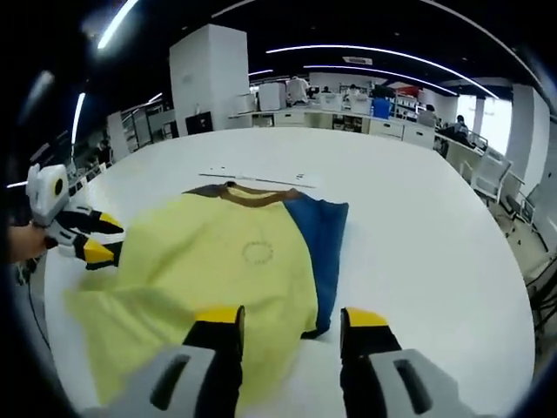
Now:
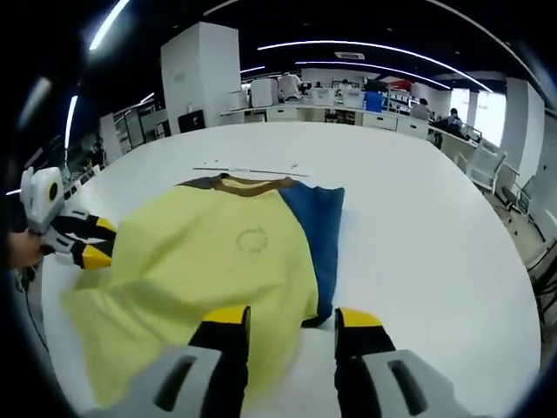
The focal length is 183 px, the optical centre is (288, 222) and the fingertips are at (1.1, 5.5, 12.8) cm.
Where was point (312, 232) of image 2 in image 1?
[315, 246]
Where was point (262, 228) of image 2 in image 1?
[267, 241]
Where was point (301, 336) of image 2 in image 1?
[300, 346]
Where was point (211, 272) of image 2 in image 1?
[216, 282]
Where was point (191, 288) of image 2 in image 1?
[197, 296]
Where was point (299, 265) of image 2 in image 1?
[303, 276]
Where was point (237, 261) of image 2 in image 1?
[242, 272]
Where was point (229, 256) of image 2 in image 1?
[234, 267]
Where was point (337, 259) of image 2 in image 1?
[338, 274]
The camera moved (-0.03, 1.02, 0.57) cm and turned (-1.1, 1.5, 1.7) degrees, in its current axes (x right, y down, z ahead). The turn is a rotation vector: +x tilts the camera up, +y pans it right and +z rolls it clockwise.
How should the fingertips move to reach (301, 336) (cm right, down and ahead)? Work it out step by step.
Match in image 1: (300, 346)
Lens distortion: too large to triangulate
Depth ≈ 11.5 cm
Right of the camera ≈ 0.9 cm
Down from the camera ≈ 8.3 cm
From the fingertips = (right, down, depth) - fingertips = (0.9, 8.3, 11.5) - (1.1, 5.5, 12.8) = (-0.2, 2.8, -1.3) cm
Would the fingertips close on that exact spot? no
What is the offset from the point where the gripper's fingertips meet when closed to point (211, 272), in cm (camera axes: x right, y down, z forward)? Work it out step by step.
Match in image 1: (216, 282)
Lens distortion: small
Without the rotation = (216, 282) rotated by (1.1, -1.5, -1.7) degrees = (213, 281)
Parallax in y = 281 - 272 = 9 px, too small to triangulate
Depth ≈ 15.4 cm
Right of the camera ≈ -7.1 cm
Down from the camera ≈ 4.5 cm
From the fingertips = (right, down, depth) - fingertips = (-7.1, 4.5, 15.4) - (1.1, 5.5, 12.8) = (-8.2, -1.0, 2.6) cm
Would the fingertips close on that exact spot? no
